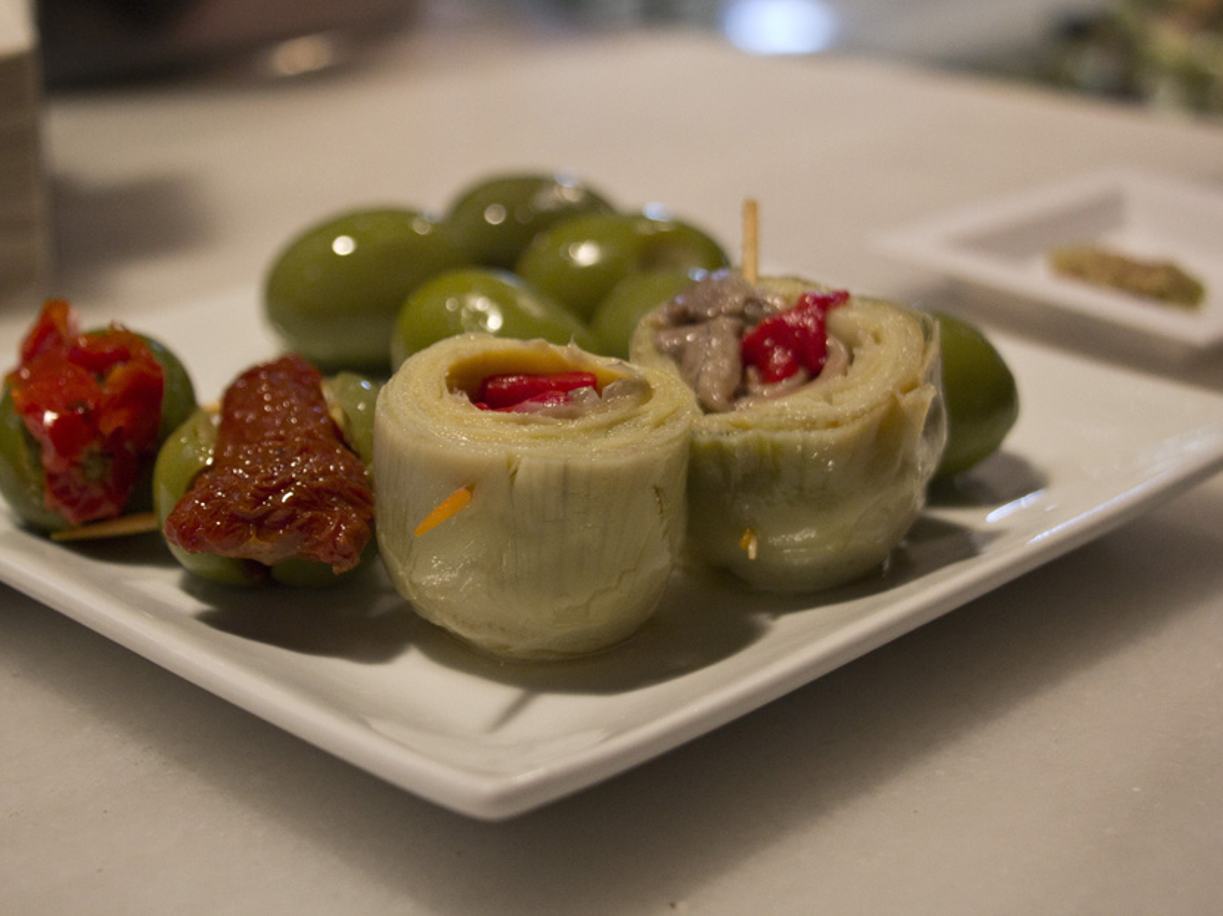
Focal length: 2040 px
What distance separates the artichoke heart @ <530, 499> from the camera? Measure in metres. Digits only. 0.24
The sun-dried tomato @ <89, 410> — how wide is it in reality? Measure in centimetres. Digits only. 2
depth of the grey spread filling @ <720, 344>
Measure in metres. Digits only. 0.27
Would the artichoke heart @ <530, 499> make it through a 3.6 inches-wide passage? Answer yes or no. yes
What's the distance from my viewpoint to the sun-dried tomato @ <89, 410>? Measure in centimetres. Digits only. 27
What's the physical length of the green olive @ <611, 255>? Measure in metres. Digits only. 0.03
